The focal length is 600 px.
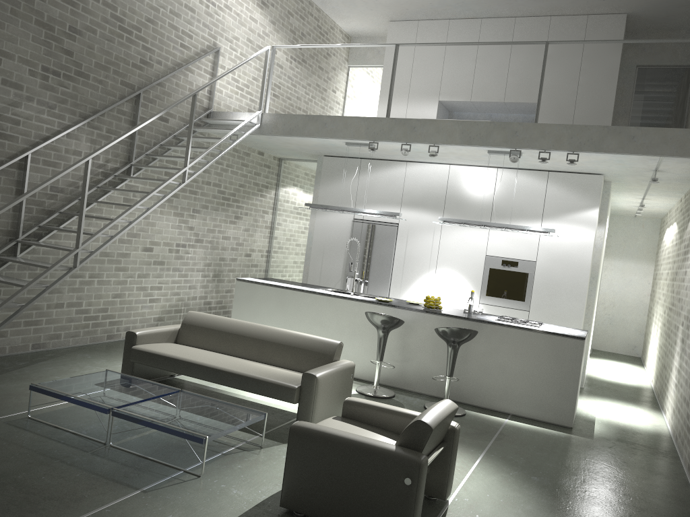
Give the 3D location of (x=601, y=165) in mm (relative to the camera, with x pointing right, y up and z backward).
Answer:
(3190, 1153, -7435)

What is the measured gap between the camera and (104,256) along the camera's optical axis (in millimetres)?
7329

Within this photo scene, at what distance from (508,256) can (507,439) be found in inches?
135

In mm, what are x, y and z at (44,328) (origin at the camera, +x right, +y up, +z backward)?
(-3359, -788, -6685)

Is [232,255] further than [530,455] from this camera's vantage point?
Yes

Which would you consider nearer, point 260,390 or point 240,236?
point 260,390

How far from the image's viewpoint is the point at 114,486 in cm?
363

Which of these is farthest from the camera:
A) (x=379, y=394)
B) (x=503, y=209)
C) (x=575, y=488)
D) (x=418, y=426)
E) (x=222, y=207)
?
(x=222, y=207)

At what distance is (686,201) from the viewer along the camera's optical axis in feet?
27.6

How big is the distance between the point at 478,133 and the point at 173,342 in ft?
13.9

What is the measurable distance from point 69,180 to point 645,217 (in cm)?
1125

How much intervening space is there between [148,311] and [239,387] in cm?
353

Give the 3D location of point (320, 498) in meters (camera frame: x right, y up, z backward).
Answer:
(-0.14, -1.39, -3.45)

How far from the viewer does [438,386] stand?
6883 mm

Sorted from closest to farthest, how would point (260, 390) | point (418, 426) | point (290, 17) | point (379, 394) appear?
point (418, 426) → point (260, 390) → point (379, 394) → point (290, 17)

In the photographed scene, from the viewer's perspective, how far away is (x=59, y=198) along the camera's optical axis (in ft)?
21.8

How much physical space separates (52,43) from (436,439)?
5631 mm

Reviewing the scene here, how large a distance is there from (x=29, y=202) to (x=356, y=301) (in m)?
3.79

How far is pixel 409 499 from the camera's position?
324 centimetres

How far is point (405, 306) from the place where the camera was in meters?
7.11

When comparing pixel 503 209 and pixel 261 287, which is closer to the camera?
pixel 261 287

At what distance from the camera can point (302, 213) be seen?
10.5 m

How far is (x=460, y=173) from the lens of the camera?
8.77 metres
